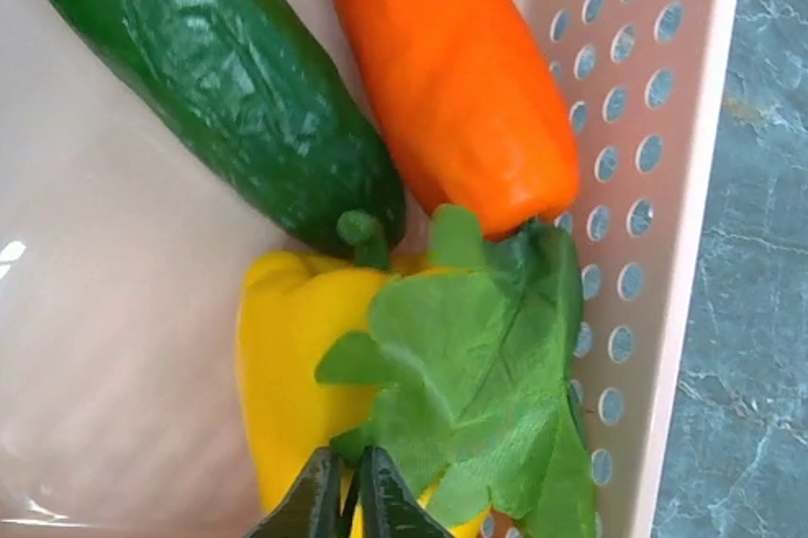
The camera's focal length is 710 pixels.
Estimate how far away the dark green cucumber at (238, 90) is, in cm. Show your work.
Actual span ≈ 4.1 cm
Edge pixels: (184, 144), (304, 27)
Apparent span = √((304 − 184)² + (144 − 27)²) = 168 px
Distance = focal length × actual span ÷ apparent span = 710 × 4.1 ÷ 168 = 17.3 cm
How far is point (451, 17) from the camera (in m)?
0.168
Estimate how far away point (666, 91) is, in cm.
15.7
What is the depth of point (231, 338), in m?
0.209
